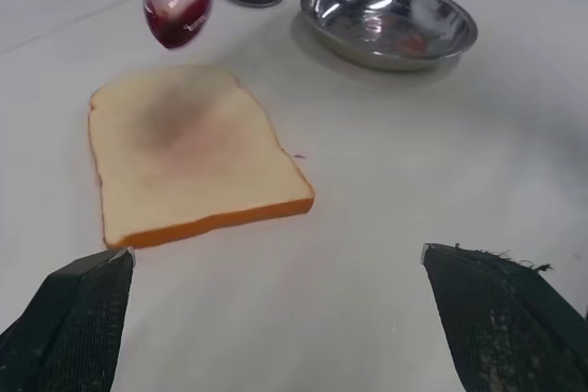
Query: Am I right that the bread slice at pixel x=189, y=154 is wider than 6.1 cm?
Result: Yes.
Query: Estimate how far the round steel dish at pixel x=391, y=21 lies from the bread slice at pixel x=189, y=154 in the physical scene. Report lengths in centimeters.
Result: 25 cm.
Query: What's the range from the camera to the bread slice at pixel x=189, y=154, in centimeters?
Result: 23 cm.
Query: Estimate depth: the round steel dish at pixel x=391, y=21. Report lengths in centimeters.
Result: 36 cm.
